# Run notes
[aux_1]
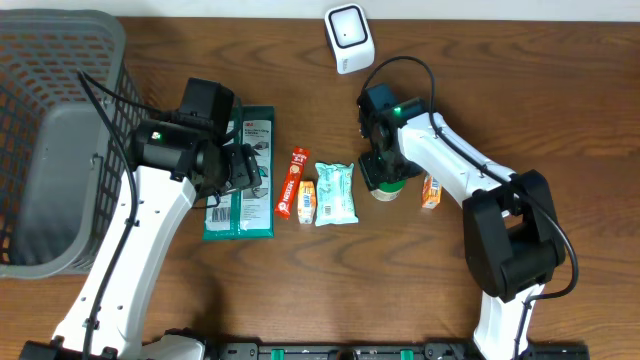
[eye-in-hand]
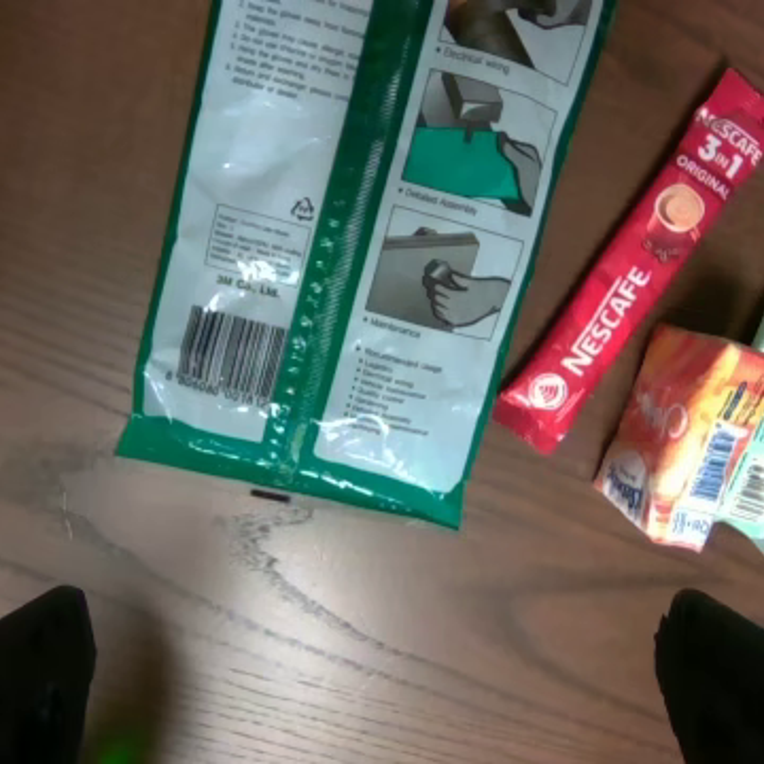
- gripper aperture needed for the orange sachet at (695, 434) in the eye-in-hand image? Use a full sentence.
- The true width of the orange sachet at (695, 434) in the eye-in-hand image is 1.8 inches.
